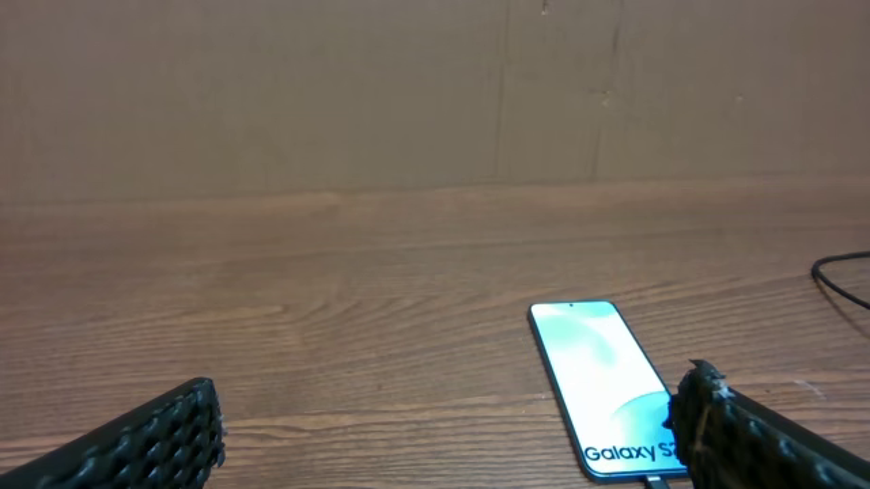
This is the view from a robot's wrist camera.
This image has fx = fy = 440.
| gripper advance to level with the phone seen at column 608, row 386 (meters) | 0.159 |
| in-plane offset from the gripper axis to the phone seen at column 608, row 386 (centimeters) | right: 11.9 / down: 14.8 |
